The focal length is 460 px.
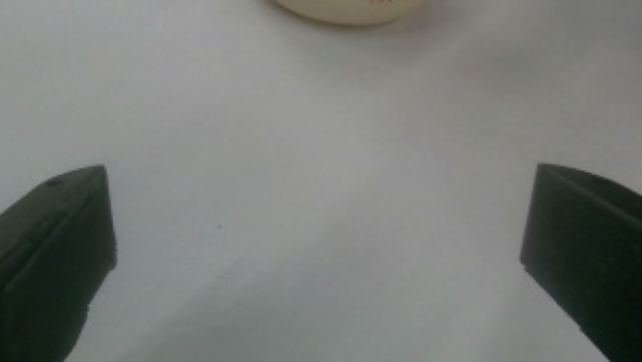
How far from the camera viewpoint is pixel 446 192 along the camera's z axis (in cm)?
17.7

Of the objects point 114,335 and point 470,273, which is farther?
point 470,273

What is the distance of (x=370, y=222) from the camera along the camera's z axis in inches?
6.43

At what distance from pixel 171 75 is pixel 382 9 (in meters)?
0.101

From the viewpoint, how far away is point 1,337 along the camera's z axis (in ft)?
0.179

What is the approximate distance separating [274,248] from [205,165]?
41 mm

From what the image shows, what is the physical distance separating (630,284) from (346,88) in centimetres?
14.6

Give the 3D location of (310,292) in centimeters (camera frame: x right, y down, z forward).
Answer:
(-0.4, 3.4, 14.4)

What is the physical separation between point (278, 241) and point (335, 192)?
29mm

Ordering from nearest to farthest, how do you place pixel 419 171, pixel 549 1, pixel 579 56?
1. pixel 419 171
2. pixel 579 56
3. pixel 549 1

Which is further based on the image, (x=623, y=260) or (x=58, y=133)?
(x=58, y=133)

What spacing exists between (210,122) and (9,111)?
0.076 metres

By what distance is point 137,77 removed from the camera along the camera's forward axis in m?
0.184

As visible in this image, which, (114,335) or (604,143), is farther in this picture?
(604,143)

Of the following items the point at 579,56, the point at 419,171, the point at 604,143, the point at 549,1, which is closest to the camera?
the point at 419,171

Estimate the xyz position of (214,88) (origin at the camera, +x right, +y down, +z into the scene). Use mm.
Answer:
(-45, -39, 188)

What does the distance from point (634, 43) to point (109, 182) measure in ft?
0.901

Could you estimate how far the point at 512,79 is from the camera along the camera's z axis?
22.6cm

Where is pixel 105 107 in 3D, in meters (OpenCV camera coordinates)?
(-0.084, -0.029, 0.171)

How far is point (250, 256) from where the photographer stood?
0.147 metres

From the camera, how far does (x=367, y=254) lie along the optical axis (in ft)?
0.512

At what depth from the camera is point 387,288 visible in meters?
0.150

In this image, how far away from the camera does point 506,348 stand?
14.6cm
